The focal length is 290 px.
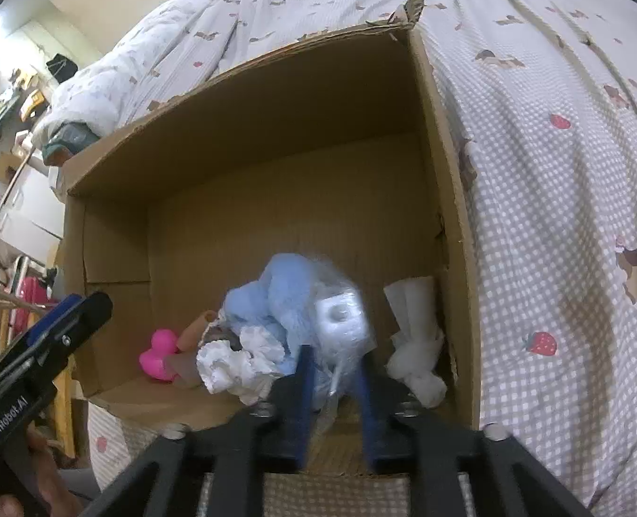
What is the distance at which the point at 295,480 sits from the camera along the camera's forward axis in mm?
157

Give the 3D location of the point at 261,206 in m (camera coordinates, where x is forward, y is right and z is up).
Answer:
(0.225, -0.045, 0.042)

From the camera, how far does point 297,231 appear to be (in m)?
0.21

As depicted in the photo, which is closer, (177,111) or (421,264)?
(177,111)

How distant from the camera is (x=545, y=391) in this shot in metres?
0.12

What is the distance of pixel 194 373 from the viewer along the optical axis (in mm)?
209

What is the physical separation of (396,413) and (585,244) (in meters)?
0.18

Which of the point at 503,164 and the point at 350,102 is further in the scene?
the point at 503,164

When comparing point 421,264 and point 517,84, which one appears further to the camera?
point 517,84

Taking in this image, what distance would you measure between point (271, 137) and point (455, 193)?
14.1 cm

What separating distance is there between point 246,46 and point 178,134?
23.59 inches

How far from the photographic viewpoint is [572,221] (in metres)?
0.15

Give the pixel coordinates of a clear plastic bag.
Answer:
(340, 318)

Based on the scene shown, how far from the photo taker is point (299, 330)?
152 mm

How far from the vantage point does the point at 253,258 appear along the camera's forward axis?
224 mm

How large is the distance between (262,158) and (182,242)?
11.1 centimetres

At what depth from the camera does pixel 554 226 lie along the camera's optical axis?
159 mm

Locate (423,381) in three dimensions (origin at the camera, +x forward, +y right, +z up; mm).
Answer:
(144, 58, -68)
